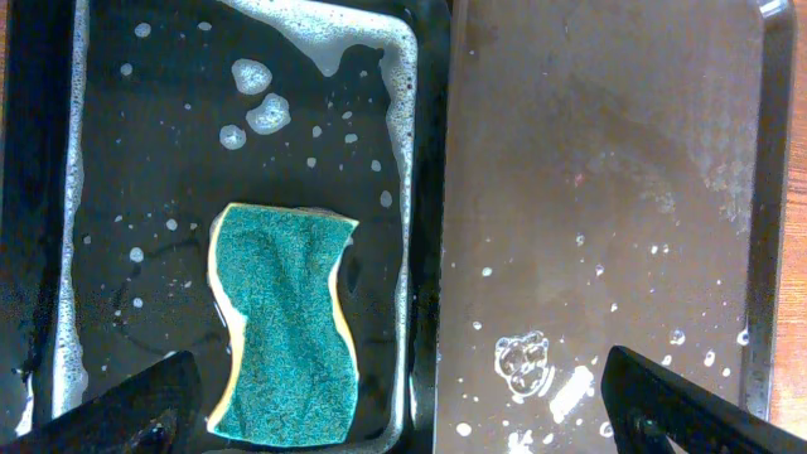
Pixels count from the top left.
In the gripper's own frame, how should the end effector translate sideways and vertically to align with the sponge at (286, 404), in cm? Left: 6.3 cm, down: 10.9 cm.
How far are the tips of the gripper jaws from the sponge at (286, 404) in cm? 15.1 cm.
